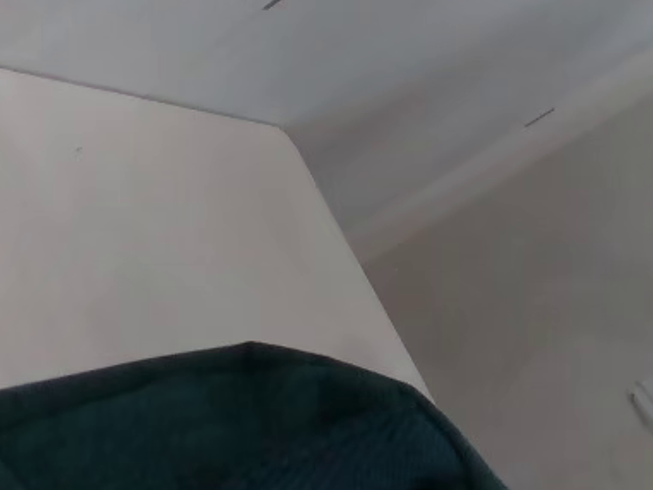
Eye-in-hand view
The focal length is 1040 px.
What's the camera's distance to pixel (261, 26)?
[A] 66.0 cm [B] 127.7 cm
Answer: [A] 66.0 cm
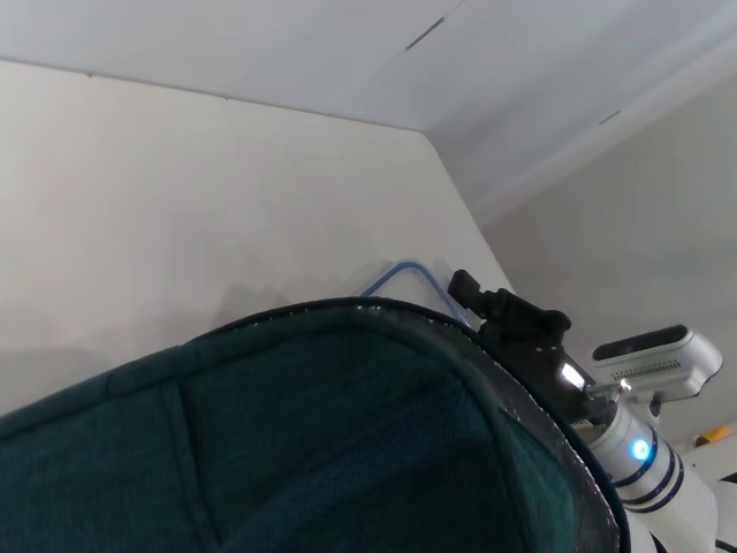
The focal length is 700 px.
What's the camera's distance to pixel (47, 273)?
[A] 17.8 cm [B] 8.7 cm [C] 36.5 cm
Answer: [C] 36.5 cm
